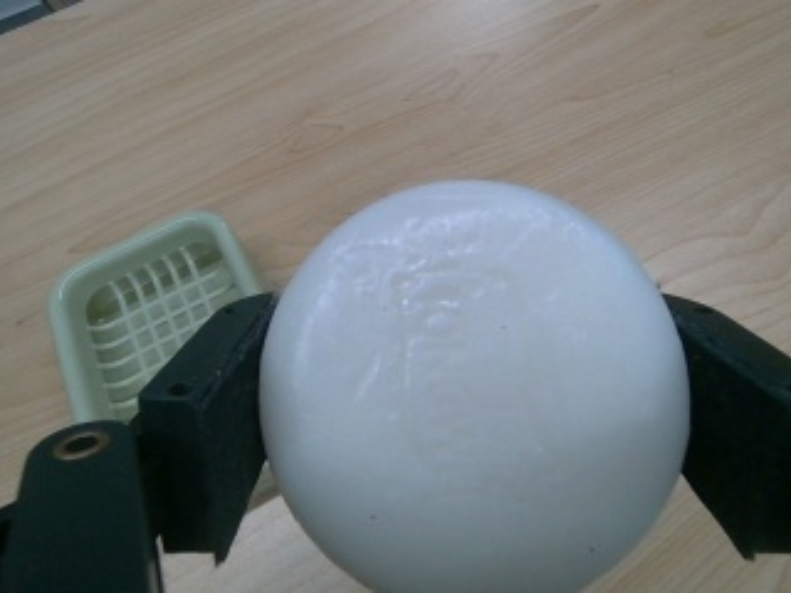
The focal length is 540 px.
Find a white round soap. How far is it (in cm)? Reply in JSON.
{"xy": [473, 369], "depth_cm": 7.2}
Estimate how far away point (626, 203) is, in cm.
26.2
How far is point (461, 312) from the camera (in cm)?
7.4
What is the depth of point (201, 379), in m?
0.070
